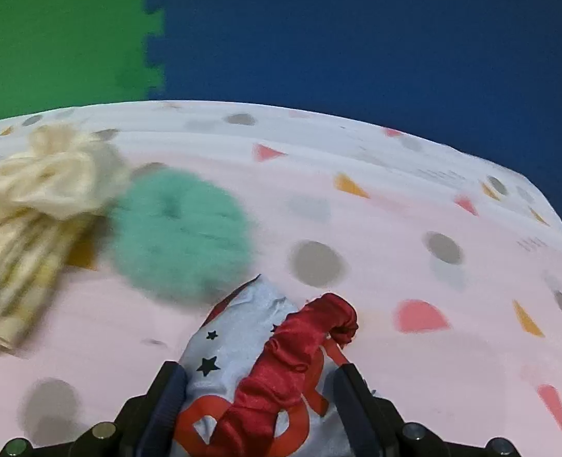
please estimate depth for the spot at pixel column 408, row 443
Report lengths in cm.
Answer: ~6.1 cm
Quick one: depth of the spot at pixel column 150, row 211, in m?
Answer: ~0.148 m
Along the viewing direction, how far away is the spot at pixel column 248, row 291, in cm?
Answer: ~12.3 cm
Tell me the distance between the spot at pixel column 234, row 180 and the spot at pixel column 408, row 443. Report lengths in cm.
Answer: ~19.8 cm
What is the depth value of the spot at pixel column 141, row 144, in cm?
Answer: ~25.9 cm
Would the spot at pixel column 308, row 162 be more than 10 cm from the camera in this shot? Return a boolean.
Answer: true
